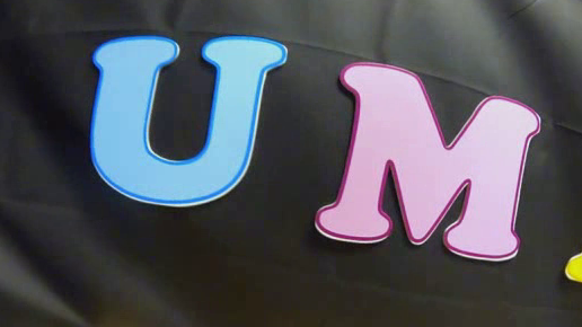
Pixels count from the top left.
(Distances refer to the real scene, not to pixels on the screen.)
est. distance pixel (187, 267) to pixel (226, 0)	53.0 centimeters
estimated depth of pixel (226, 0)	57.9 centimeters
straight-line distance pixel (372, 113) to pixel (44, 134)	57.2 centimeters
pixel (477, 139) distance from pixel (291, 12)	38.9 centimeters
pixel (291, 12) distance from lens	57.7 centimeters
